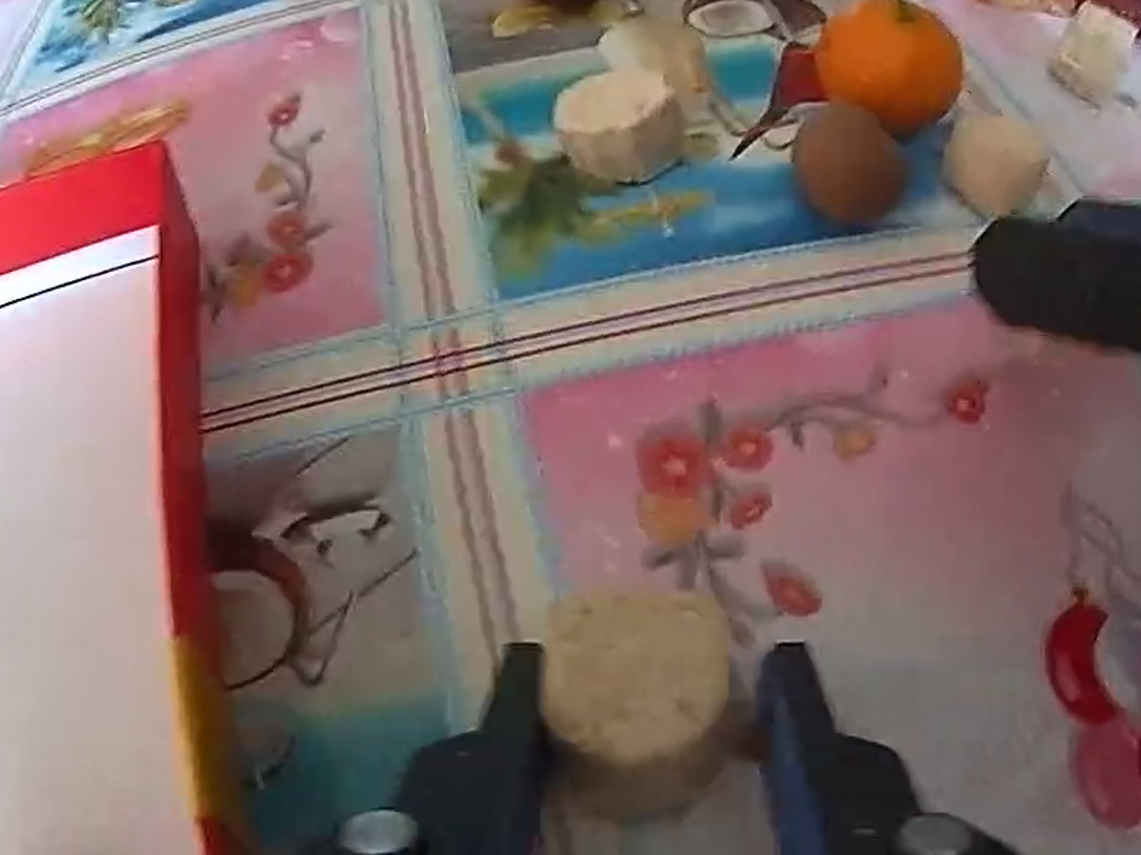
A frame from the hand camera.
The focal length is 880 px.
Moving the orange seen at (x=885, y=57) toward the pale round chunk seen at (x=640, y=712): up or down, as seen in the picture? down
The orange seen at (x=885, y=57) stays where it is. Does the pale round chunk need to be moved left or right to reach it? right
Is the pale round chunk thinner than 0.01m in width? no
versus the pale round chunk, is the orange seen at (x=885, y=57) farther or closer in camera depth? farther
